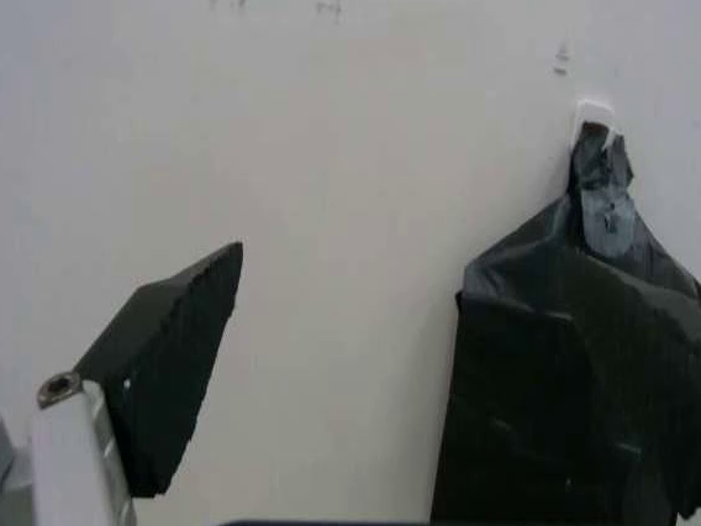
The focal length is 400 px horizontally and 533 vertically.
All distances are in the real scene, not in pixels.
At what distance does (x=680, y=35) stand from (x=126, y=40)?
0.650m

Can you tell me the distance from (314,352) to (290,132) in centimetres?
19.5

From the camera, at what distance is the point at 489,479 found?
1.536ft

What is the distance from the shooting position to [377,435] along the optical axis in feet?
1.654

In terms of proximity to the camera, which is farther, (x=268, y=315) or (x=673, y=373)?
(x=268, y=315)

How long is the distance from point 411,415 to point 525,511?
0.156 meters

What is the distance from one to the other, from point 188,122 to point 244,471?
0.313 metres

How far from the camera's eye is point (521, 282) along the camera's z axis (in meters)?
0.458

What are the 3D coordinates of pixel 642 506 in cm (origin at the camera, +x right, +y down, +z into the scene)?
(35.9, 22.4, 47.6)

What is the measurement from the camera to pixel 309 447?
1.633ft

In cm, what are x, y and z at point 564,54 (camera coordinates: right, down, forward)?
(26.0, -18.9, 47.0)

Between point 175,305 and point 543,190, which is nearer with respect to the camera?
point 175,305

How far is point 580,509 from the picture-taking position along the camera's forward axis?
0.472 m

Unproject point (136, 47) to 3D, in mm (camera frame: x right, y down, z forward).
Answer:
(-227, -171, 429)

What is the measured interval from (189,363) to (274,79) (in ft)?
1.287

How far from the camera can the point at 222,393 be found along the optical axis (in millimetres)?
480

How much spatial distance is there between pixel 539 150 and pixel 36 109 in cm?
56.4

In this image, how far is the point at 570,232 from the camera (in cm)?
45.2

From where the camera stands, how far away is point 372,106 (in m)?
0.459

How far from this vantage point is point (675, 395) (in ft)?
0.255
